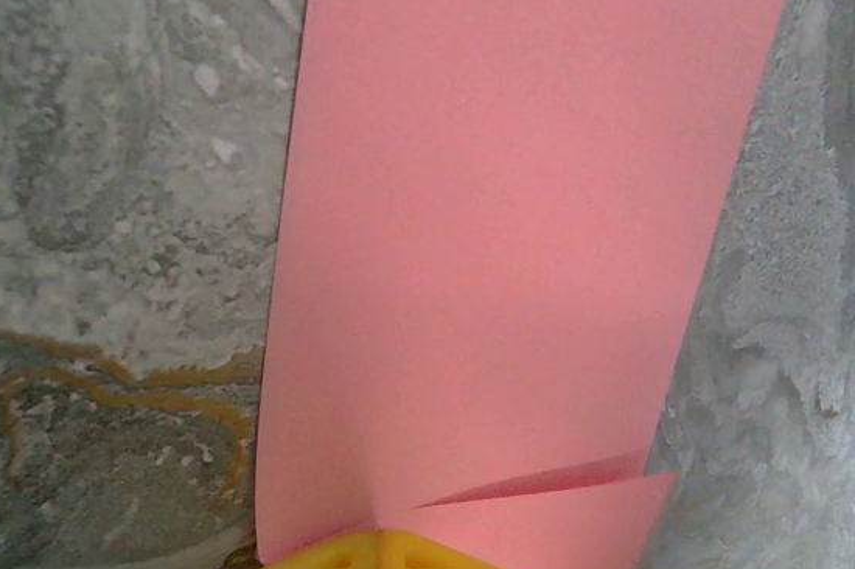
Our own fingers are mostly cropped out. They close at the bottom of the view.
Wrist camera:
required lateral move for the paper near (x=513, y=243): Right.
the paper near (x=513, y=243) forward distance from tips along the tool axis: 22mm.
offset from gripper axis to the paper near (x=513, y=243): Right: 21mm and up: 44mm.
